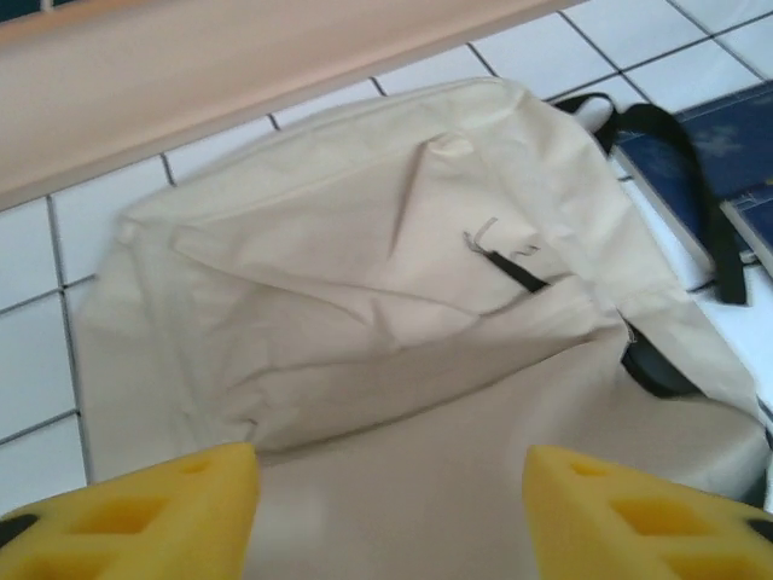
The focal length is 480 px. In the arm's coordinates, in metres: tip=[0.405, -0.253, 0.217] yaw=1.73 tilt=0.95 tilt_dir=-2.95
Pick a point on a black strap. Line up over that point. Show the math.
Black strap: at (647, 120)
Spot straight below the gripper: (399, 517)
Offset right in the picture ≈ 0.199 m
Offset up in the picture ≈ 0.284 m
Picture right, in the arm's axes = (cos(yaw), sin(yaw)) = (cos(1.73), sin(1.73)) = (-0.159, 0.987)
Picture up, in the arm's axes = (-sin(yaw), cos(yaw)) = (-0.987, -0.159)
Move = offset right × picture right + offset up × picture up = 0.199 × (-0.159, 0.987) + 0.284 × (-0.987, -0.159) = (-0.312, 0.151) m
New position = tip + move = (0.405, -0.253) + (-0.312, 0.151) = (0.093, -0.102) m
Length of the move = √((-0.312)² + 0.151²) = 0.347 m
Lined up to begin with (within 0.02 m)? 0.347 ≥ 0.02, so no
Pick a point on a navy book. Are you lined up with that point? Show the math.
Navy book: at (728, 127)
Spot straight below the gripper: (399, 517)
Offset right in the picture ≈ 0.264 m
Offset up in the picture ≈ 0.282 m
Picture right, in the arm's axes = (cos(yaw), sin(yaw)) = (cos(1.73), sin(1.73)) = (-0.159, 0.987)
Picture up, in the arm's axes = (-sin(yaw), cos(yaw)) = (-0.987, -0.159)
Move = offset right × picture right + offset up × picture up = 0.264 × (-0.159, 0.987) + 0.282 × (-0.987, -0.159) = (-0.320, 0.216) m
New position = tip + move = (0.405, -0.253) + (-0.320, 0.216) = (0.085, -0.037) m
Length of the move = √((-0.320)² + 0.216²) = 0.386 m
Lined up (within 0.02 m)? 0.386 ≥ 0.02, so no
